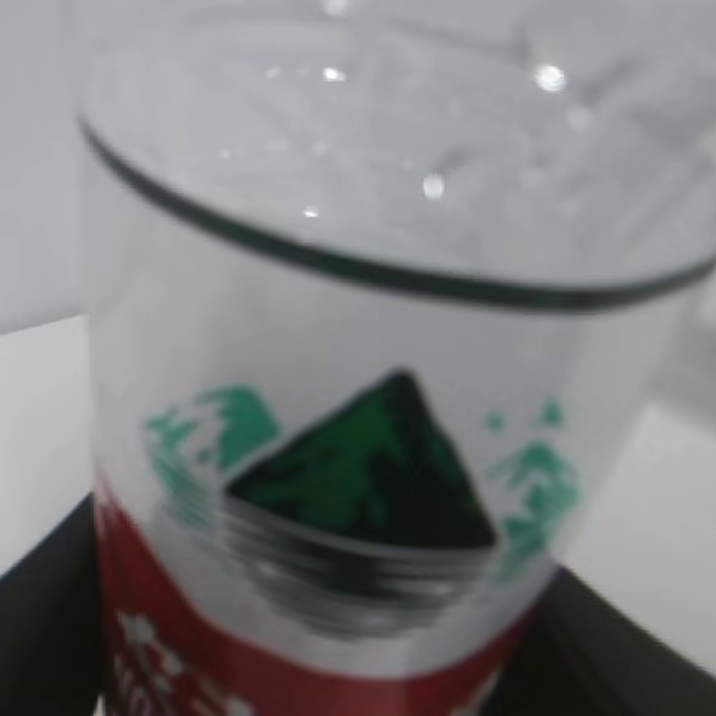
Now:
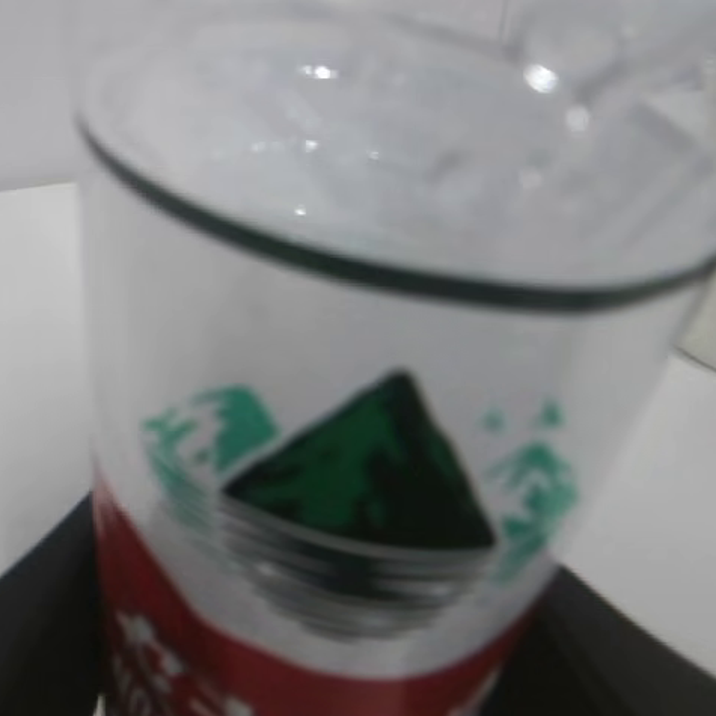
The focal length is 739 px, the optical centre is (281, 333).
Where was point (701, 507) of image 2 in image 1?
out of view
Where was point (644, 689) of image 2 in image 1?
on the gripper
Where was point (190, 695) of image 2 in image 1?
on the gripper
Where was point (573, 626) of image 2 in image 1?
on the gripper
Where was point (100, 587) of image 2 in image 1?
on the gripper
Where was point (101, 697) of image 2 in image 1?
on the gripper
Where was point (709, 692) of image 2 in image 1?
on the gripper
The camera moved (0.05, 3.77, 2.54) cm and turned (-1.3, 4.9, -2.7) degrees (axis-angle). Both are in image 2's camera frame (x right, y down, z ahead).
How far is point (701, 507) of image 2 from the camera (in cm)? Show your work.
In image 1: out of view, so can't triangulate
Depth by eye ≈ 19.3 cm
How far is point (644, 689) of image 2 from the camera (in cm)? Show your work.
In image 1: it moves with the camera, so can't triangulate
Depth by eye ≈ 7.1 cm
